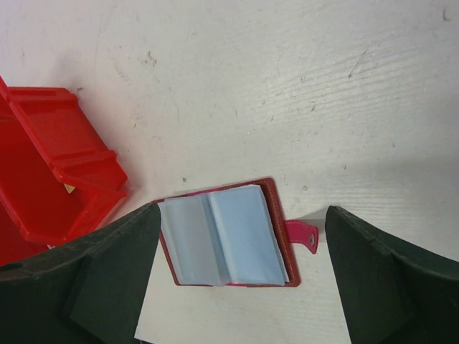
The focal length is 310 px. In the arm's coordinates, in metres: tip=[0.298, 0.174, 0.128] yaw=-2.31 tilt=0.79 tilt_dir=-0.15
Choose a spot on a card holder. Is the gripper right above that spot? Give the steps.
Card holder: at (297, 232)
Spot straight below the gripper: (318, 162)
Gap right in the picture ~ -0.014 m
Gap up in the picture ~ -0.064 m
Picture right, in the arm's axes = (cos(yaw), sin(yaw)) = (cos(-2.31), sin(-2.31)) = (-0.674, -0.739)
Picture up, in the arm's axes = (-sin(yaw), cos(yaw)) = (0.739, -0.674)
Move = gap right * picture right + gap up * picture up = -0.014 * (-0.674, -0.739) + (-0.064) * (0.739, -0.674) = (-0.038, 0.053) m
Goal = tip + move = (0.298, 0.174) + (-0.038, 0.053) = (0.260, 0.227) m
Length of the move = sqrt((-0.038)**2 + 0.053**2) = 0.065 m
Lined up (within 0.02 m)? 0.065 >= 0.02, so no
